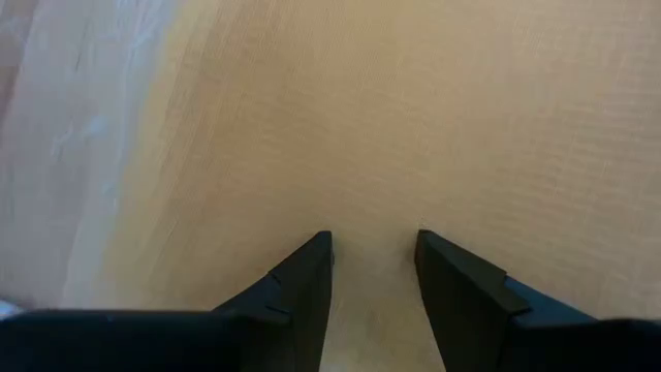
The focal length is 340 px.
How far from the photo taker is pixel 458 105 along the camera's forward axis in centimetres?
11.0

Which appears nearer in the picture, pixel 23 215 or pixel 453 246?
pixel 453 246

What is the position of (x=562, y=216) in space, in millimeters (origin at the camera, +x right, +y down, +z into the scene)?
(73, 9, 106)

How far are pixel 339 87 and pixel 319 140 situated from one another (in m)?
0.019

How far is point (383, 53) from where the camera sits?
0.113 meters

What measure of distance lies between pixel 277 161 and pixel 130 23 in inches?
3.07

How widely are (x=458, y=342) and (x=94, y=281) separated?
13.0 centimetres

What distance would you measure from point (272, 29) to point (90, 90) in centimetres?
7.4

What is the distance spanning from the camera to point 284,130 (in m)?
0.117

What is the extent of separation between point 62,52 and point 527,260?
18.6 centimetres

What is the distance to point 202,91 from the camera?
0.121 metres

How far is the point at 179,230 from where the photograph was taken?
122mm

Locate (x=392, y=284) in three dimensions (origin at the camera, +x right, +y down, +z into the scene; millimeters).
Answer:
(20, 32, 112)

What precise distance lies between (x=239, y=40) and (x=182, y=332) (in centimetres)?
11.0

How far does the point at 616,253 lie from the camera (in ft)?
0.340

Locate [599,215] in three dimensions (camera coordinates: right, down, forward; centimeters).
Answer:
(8.4, 0.8, 10.4)

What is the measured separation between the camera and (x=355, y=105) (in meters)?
0.114

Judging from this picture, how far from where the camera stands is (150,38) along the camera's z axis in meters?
0.124

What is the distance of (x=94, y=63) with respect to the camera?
12.7 centimetres
